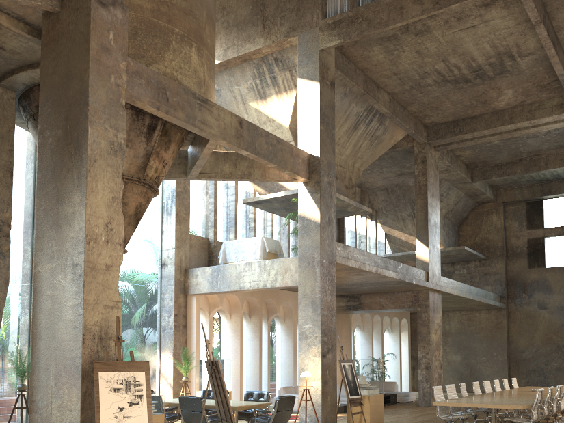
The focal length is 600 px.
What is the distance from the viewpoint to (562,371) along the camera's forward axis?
25225mm

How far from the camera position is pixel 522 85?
18.0m

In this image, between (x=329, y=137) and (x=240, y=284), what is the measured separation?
4.27 meters

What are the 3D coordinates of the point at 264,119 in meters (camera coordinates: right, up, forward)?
(-0.49, 2.49, 17.17)

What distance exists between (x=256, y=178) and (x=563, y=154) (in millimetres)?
14661

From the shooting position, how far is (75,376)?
24.1ft

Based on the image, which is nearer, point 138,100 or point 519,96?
point 138,100

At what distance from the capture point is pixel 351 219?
25.4 m

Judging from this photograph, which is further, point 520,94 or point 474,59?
point 520,94

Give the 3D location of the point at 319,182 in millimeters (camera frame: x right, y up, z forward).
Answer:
(867, 658, 14146)

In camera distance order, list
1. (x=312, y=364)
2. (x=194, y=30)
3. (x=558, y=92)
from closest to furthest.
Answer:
1. (x=194, y=30)
2. (x=312, y=364)
3. (x=558, y=92)

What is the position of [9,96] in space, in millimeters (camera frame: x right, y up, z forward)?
(-4840, 2017, 11200)

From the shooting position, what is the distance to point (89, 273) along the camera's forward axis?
7662 mm

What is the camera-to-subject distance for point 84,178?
312 inches

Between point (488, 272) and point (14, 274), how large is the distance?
34409 mm

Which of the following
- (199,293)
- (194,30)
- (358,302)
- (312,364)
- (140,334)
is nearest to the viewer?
(194,30)

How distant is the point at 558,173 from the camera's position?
1021 inches

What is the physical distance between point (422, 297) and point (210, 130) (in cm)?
1102

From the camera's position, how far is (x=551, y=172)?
84.5ft

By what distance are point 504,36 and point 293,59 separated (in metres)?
5.16

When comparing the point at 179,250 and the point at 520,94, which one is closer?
the point at 179,250

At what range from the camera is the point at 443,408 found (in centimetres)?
1132

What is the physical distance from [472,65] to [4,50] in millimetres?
11707
